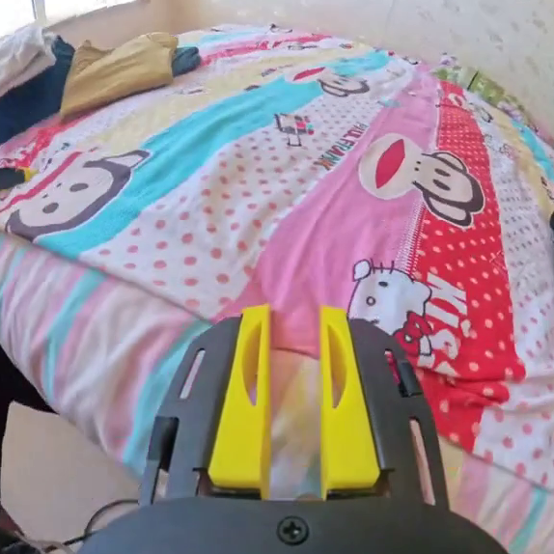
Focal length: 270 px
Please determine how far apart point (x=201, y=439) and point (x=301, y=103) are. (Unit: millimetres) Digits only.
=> 468
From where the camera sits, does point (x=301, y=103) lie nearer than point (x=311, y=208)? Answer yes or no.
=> No
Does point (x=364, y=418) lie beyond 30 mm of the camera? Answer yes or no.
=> Yes
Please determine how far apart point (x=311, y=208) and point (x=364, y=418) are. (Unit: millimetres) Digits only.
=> 191
